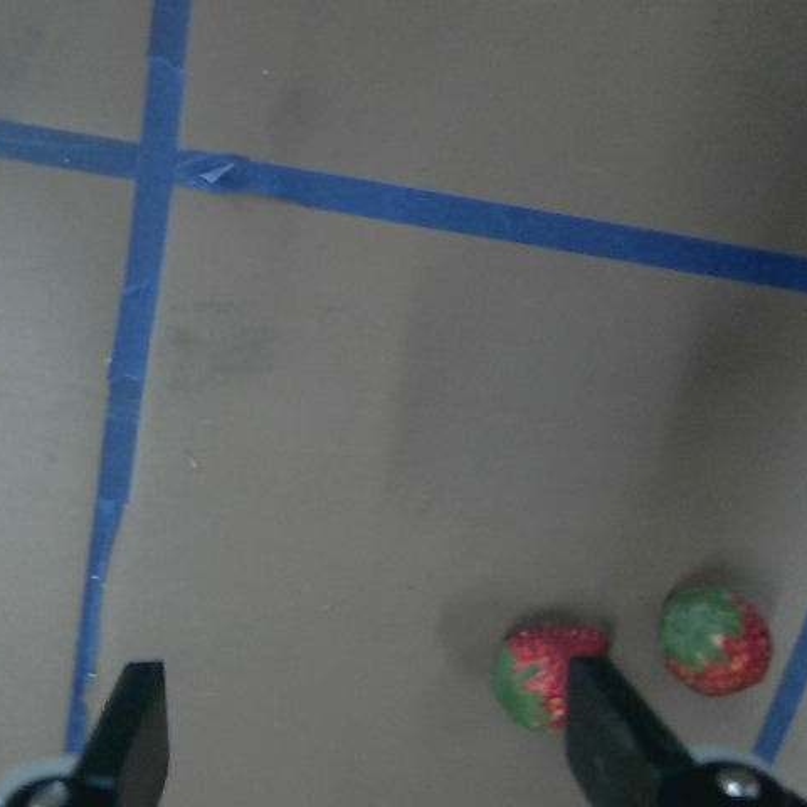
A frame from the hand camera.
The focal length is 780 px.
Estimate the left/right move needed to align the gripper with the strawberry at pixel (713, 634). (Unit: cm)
Right 10.9 cm
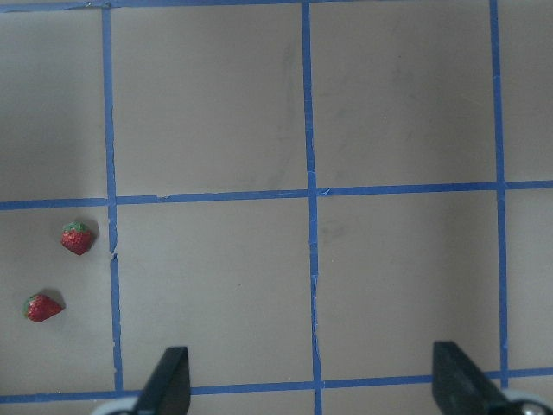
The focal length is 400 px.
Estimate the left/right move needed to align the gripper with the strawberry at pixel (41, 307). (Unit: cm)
Left 28.8 cm
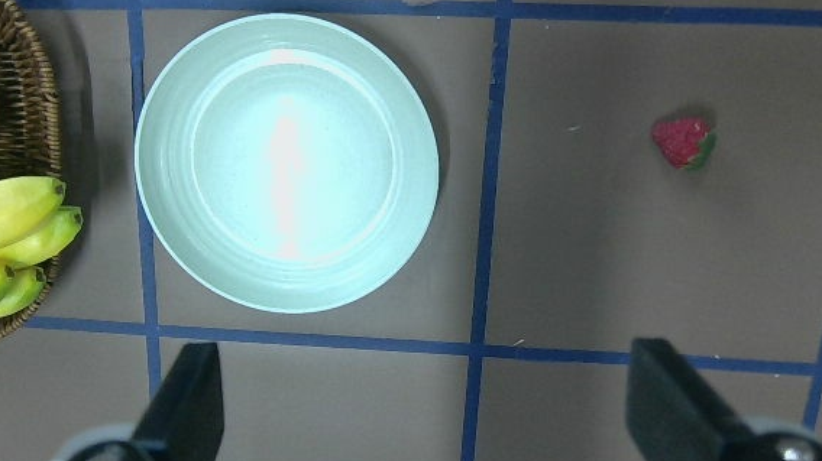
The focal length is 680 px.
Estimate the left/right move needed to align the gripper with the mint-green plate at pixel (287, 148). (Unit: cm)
Left 7.6 cm
